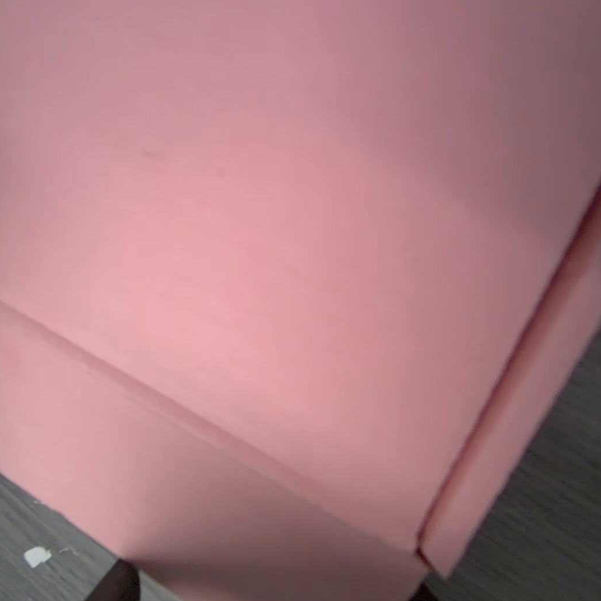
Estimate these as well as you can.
how far the pink paper box @ <256, 242> from gripper fingers
Use inches. Number only.
Answer: 2.9
